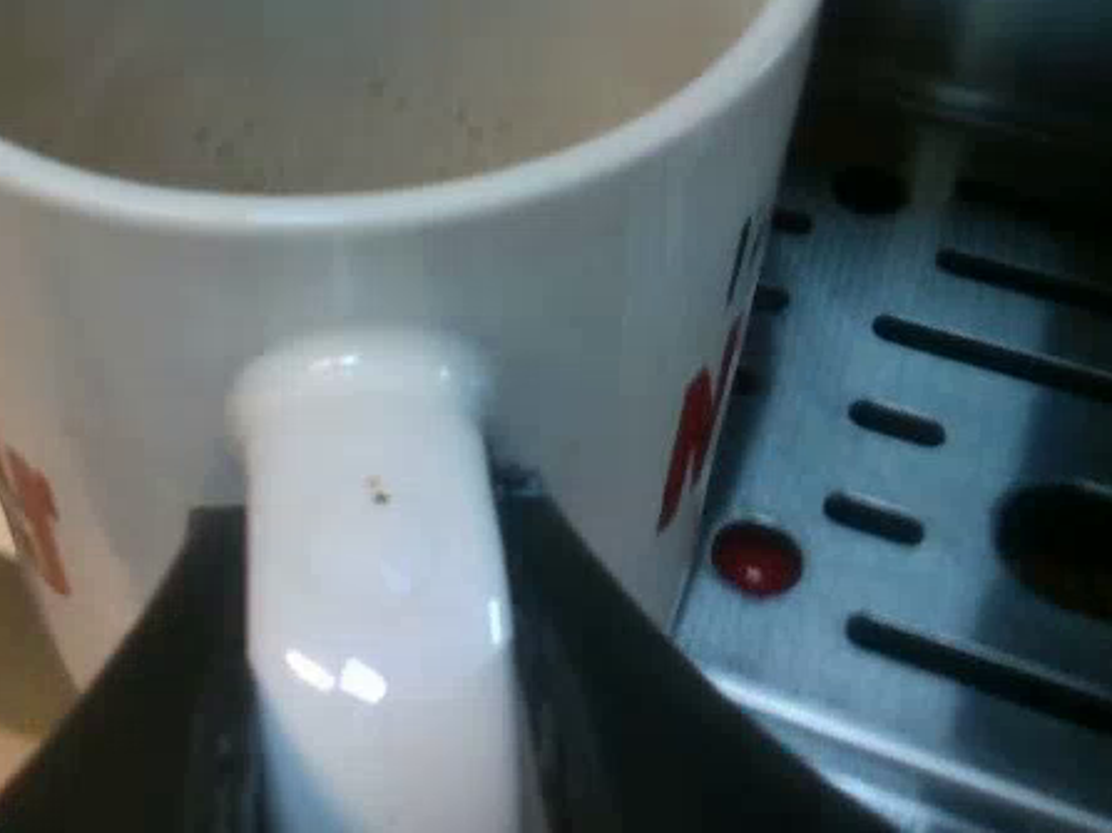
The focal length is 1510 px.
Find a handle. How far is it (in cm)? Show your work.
Location: (379, 583)
Edge pixels: (245, 609), (507, 572)
Size in the image = √((507 − 245)² + (609 − 572)²) = 265 px
Real size ≈ 1.5 cm
Distance = focal length × real size ÷ size in the image = 1510 × 1.5 ÷ 265 = 8.5 cm
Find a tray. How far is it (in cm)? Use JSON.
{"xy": [944, 461], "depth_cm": 19.7}
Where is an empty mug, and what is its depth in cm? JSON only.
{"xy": [294, 16], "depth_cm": 17.0}
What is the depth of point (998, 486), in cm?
19.4
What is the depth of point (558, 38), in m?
0.160
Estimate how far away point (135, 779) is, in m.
0.072
